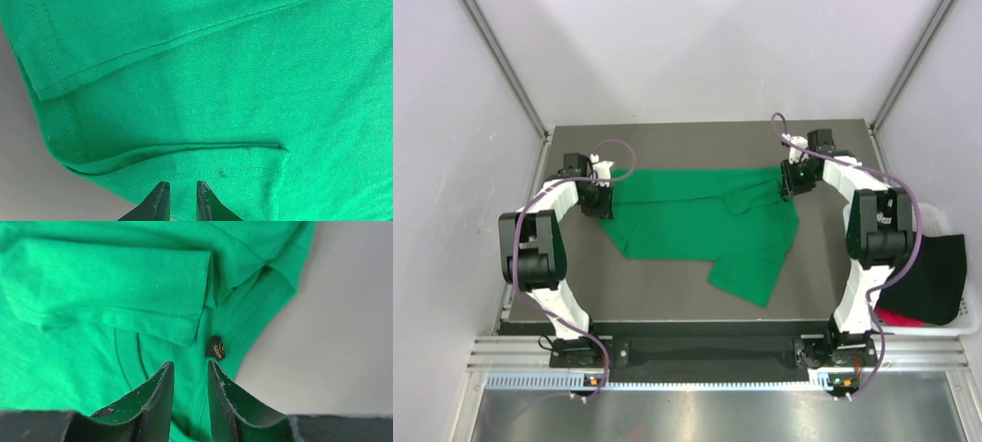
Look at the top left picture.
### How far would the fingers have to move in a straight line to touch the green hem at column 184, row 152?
2.9 cm.

